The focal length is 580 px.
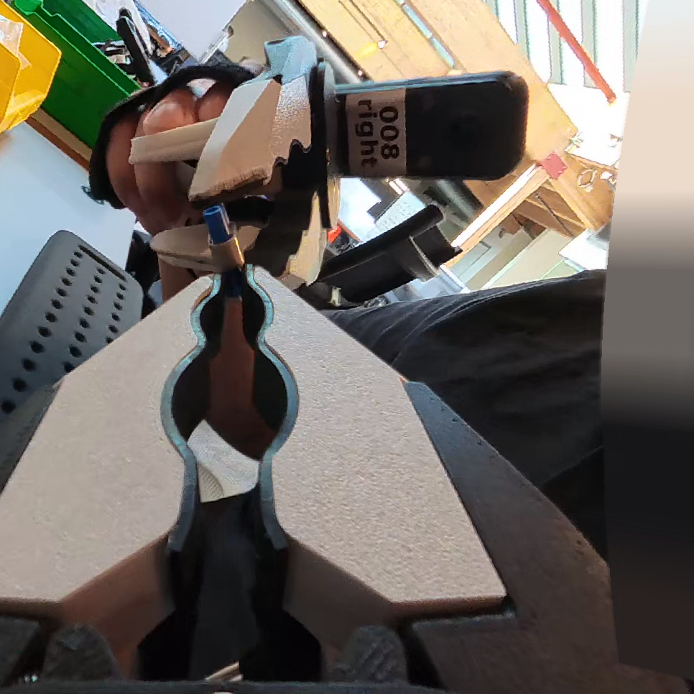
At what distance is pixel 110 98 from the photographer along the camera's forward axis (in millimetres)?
813

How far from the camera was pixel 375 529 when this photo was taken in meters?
0.07

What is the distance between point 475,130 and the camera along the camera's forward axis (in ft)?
0.86

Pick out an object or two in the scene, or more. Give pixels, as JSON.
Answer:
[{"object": "green bin", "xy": [87, 63]}]

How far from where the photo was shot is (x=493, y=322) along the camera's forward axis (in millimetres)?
375

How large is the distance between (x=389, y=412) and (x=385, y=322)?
0.35 m

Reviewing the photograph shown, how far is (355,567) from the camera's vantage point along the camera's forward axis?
7.0cm

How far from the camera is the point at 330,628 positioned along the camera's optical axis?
7.3cm

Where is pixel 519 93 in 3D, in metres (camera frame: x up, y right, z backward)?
(0.105, 0.068, -0.253)

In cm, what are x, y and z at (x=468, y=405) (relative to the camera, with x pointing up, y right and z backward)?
(-3.1, 6.2, -33.6)

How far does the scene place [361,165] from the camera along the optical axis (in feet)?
0.96

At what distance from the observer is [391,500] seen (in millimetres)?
79
